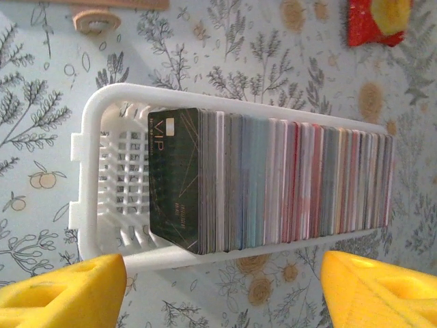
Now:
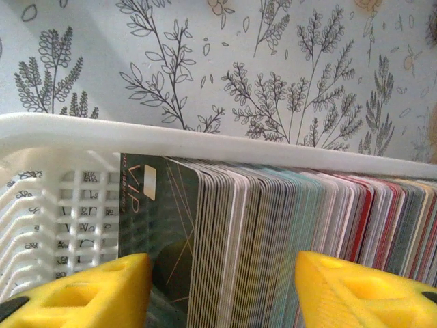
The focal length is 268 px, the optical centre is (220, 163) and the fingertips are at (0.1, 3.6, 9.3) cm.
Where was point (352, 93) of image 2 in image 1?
[294, 82]
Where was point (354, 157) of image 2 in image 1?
[293, 111]
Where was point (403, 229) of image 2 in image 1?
[328, 153]
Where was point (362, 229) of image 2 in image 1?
[298, 149]
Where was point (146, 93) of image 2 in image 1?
[163, 86]
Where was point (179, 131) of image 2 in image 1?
[187, 93]
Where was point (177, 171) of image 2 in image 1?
[186, 112]
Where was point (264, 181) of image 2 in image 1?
[233, 114]
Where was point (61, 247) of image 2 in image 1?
[120, 180]
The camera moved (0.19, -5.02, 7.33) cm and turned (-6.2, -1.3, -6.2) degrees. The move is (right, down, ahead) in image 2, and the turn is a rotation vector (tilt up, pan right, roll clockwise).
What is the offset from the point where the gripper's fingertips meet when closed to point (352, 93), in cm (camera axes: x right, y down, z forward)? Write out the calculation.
Same point in image 1: (294, 82)
Lens distortion: small
Without the rotation = (294, 82) rotated by (6.2, 1.3, 6.2) degrees = (314, 58)
Shift in x = 314 - 352 = -38 px
Pixels from centre = 314 - 220 = 94 px
Depth = (focal length * move right - pixels from centre * move ahead) / shift = (268 * 0.19 - 94 * 7.33) / (-38) = (50.92 - 689.02) / (-38) = -638.1 / (-38) = 16.8 cm
Right of the camera ≈ 8.4 cm
Down from the camera ≈ -4.5 cm
From the fingertips = (right, down, depth) - fingertips = (8.4, -4.5, 16.8) - (0.1, 3.6, 9.3) = (8.3, -8.1, 7.5) cm
Between the fingers? no
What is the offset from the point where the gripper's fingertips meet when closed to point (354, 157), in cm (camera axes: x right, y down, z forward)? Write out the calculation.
Same point in image 1: (293, 111)
Lens distortion: small
Without the rotation = (293, 111) rotated by (6.2, 1.3, 6.2) degrees = (309, 89)
Shift in y = 89 - 157 = -68 px
Pixels from centre = 89 - 163 = -74 px
Depth = (focal length * move down - pixels from centre * move ahead) / shift = (268 * (-5.02) - (-74) * 7.33) / (-68) = (-1345.36 - (-542.42)) / (-68) = -802.94 / (-68) = 11.8 cm
Right of the camera = (x - centre x) * depth / focal length = (354 - 220) * 11.8 / 268 = 5.9 cm
Down from the camera = (y - centre y) * depth / focal length = (157 - 163) * 11.8 / 268 = -0.3 cm
From the fingertips = (right, down, depth) - fingertips = (5.9, -0.3, 11.8) - (0.1, 3.6, 9.3) = (5.8, -3.9, 2.5) cm
Between the fingers? no
